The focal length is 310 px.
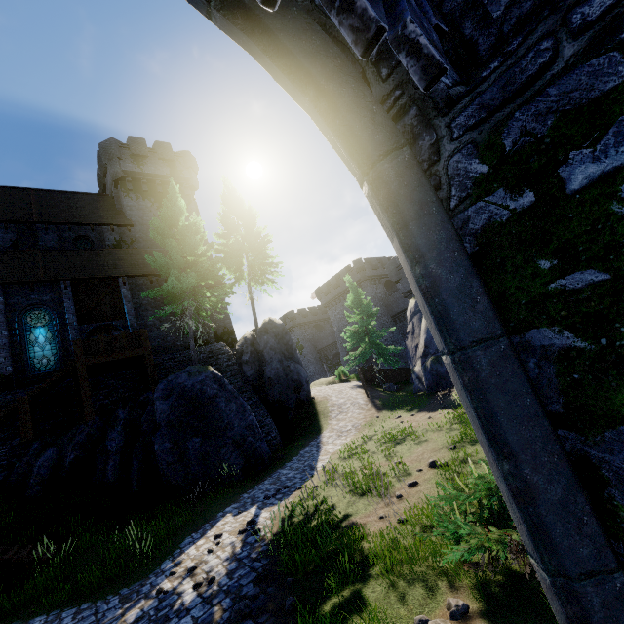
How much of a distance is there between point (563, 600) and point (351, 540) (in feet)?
16.5

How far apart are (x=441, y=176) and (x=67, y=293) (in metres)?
22.5

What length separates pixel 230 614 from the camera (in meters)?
5.47

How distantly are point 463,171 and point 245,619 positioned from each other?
7.16 m

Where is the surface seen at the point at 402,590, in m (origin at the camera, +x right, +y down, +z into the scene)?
(1.34, 4.13, 4.62)

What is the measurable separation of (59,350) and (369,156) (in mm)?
21555

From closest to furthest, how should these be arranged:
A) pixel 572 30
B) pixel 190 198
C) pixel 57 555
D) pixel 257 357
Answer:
pixel 572 30 → pixel 57 555 → pixel 257 357 → pixel 190 198

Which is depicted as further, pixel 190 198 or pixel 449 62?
pixel 190 198

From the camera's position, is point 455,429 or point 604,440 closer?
point 604,440

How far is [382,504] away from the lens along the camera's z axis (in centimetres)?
758

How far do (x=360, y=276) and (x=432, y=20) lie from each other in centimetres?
4297

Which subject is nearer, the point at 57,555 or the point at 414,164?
the point at 414,164

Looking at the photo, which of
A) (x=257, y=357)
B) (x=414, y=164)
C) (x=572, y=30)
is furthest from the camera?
(x=257, y=357)

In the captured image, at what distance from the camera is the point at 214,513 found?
11695 millimetres

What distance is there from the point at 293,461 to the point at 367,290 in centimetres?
3209

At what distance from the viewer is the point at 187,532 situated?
10562mm

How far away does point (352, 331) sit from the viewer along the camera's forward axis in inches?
1152

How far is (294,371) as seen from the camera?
23.0 metres

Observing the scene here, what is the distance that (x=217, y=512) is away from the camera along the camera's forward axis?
1168 centimetres

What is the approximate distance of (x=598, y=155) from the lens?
1577 mm

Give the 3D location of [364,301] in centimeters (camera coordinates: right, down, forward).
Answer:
(510, -100, 3052)

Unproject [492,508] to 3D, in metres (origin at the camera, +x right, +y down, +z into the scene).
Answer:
(2.48, 2.70, 4.28)

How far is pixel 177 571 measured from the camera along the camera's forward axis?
7895 millimetres
